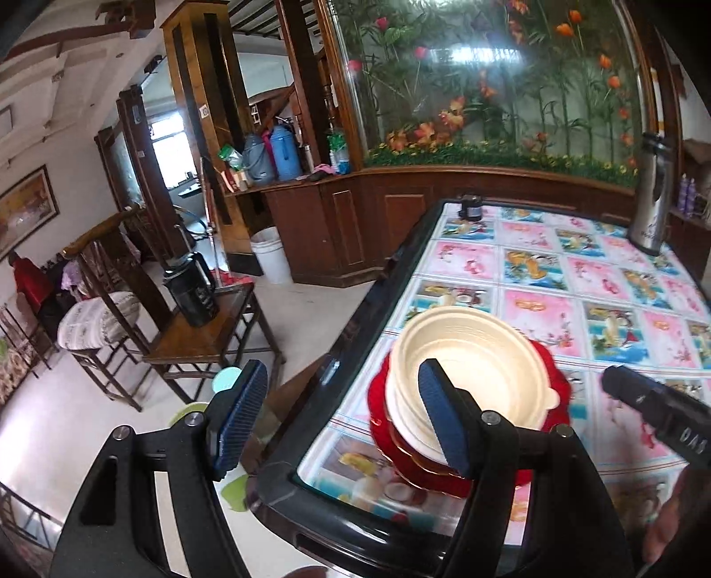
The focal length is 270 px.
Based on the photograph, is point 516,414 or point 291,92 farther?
point 291,92

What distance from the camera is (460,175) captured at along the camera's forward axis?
1225 mm

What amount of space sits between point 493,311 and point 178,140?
193.11 inches

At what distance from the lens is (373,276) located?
184.1 cm

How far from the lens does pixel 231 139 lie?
5.717 ft

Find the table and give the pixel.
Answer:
(600, 285)

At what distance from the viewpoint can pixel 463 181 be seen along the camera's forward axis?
1237 mm

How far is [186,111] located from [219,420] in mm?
2404

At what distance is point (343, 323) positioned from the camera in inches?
61.20

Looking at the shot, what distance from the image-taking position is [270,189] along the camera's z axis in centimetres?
161.8

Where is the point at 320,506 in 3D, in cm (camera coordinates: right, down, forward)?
(-2.0, 19.7, 19.4)

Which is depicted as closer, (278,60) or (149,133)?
(149,133)

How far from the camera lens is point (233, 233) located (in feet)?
6.981

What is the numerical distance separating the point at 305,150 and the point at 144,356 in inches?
56.84

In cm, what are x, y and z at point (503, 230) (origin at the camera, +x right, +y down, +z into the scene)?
(38.5, -14.6, 55.9)

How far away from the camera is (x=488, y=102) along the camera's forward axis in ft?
3.203

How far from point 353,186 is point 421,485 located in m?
1.552

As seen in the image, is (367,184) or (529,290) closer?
(529,290)
